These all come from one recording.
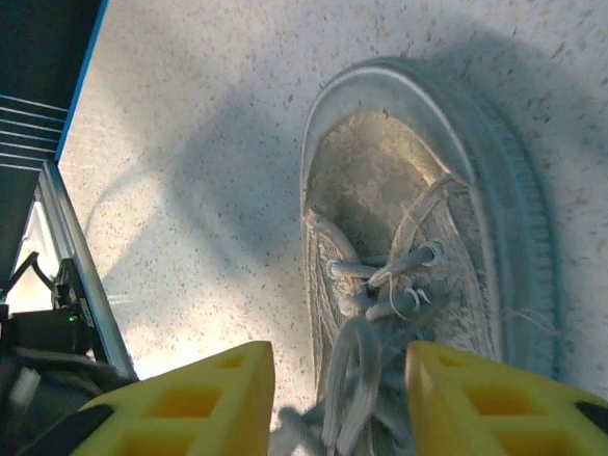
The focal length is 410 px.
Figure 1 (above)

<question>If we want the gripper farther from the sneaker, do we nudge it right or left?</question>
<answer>Left.</answer>
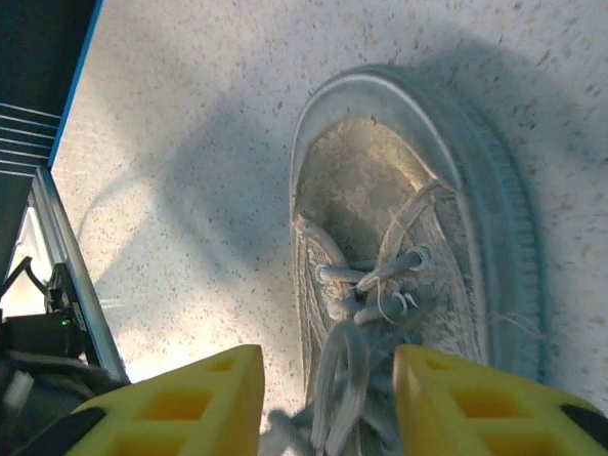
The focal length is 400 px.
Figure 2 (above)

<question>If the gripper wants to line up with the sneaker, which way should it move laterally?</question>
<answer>Right.</answer>
